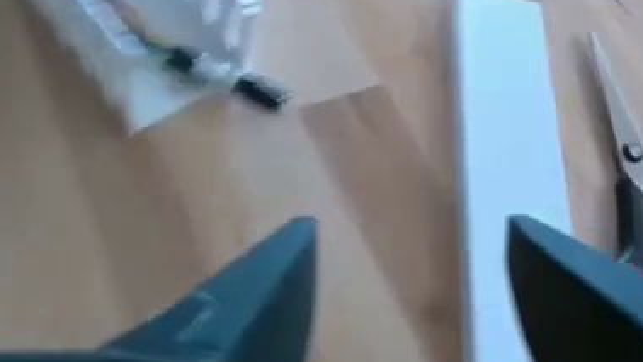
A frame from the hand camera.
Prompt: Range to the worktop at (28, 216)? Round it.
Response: About 19cm

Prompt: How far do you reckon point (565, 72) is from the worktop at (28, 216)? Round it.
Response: About 26cm

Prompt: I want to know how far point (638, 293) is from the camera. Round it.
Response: About 7cm

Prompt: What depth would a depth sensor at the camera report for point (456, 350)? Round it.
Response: About 21cm

